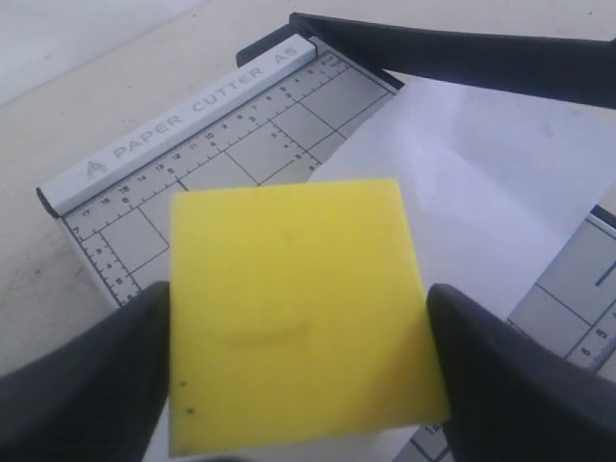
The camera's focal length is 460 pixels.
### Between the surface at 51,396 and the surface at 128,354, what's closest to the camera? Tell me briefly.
The surface at 51,396 is in front.

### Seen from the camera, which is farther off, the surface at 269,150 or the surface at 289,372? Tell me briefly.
I'd go with the surface at 269,150.

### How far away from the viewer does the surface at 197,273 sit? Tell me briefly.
4.3 inches from the camera.

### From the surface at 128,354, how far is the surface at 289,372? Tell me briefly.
Estimated: 1.3 inches.

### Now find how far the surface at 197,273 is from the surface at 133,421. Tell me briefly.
Roughly 1.3 inches.

